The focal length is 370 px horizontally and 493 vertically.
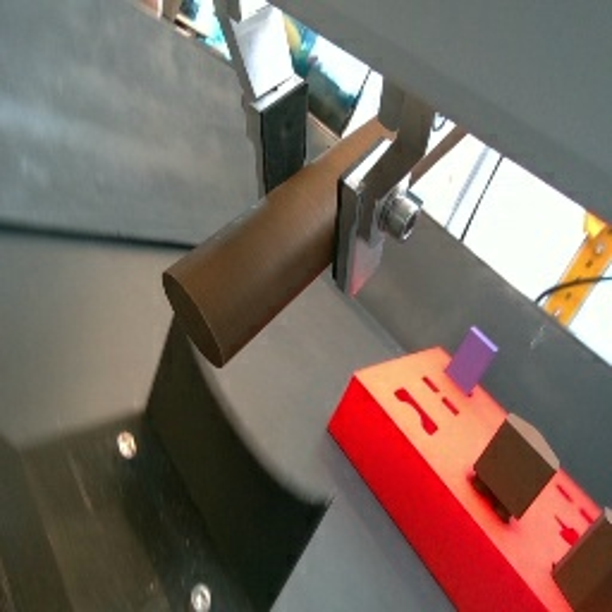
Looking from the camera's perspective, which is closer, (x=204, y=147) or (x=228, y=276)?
(x=228, y=276)

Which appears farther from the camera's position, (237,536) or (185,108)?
(185,108)

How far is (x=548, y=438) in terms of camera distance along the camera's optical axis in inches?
18.58

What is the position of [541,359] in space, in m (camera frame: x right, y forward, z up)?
(0.320, 0.487, -0.053)

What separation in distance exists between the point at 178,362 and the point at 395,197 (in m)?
0.151

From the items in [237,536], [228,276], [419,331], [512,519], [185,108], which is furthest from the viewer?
[419,331]

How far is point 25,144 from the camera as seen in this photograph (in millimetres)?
304

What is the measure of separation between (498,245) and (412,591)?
121.5 cm

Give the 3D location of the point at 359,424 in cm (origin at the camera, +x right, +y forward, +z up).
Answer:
(5.1, 31.5, -7.5)

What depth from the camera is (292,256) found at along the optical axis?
11.9cm

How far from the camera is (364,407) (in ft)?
1.024

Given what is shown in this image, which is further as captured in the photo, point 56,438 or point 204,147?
point 204,147

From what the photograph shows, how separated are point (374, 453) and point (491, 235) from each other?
3.829ft

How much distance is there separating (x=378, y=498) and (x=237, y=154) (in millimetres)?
375

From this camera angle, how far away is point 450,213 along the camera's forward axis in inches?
24.19

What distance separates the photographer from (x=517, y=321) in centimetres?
50.6

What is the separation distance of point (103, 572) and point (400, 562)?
20.0 centimetres

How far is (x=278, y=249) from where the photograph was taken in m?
0.116

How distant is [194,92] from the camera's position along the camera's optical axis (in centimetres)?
46.2

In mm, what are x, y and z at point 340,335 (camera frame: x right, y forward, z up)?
(54, 486, -29)

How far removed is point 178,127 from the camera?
0.433 m

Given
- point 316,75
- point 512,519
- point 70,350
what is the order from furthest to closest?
1. point 316,75
2. point 512,519
3. point 70,350

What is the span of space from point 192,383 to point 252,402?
10.5 cm
